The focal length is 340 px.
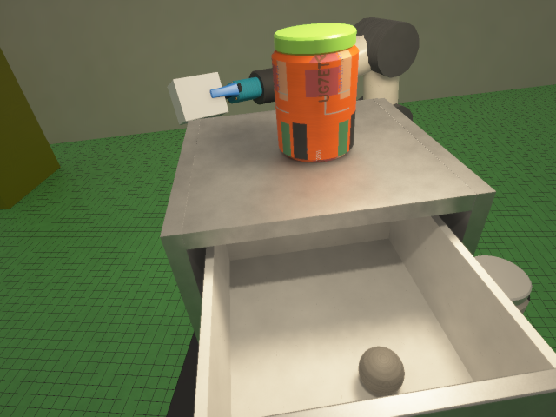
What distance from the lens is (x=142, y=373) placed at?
1.436m

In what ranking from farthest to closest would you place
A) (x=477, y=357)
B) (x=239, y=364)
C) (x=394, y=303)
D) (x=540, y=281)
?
(x=540, y=281) → (x=394, y=303) → (x=239, y=364) → (x=477, y=357)

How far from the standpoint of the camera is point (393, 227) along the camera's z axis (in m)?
0.454

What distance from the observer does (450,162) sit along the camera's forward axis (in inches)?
13.79

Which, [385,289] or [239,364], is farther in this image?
[385,289]

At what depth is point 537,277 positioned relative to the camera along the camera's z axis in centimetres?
168.9

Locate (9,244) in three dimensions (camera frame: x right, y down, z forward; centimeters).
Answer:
(-174.3, 23.4, 222.4)

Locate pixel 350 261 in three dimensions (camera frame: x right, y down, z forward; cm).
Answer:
(9.5, 6.9, 44.9)

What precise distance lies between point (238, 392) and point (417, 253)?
24.3 cm

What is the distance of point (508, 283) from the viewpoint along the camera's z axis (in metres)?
0.430

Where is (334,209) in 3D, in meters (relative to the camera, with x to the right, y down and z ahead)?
(0.050, 0.001, 0.301)

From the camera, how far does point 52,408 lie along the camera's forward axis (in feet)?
4.420

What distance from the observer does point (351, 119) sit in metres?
0.357

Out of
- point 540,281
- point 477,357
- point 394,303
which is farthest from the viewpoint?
point 540,281

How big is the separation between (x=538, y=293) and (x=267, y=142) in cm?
178.3

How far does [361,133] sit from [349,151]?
0.171 feet

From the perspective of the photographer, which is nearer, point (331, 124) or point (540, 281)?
point (331, 124)

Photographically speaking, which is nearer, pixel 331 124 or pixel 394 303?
pixel 331 124

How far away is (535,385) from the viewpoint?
18.9 cm

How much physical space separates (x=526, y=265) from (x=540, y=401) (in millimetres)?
1937

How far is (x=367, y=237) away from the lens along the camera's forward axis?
1.551 ft

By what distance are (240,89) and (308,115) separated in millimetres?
338

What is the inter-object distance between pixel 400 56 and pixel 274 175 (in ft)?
1.688
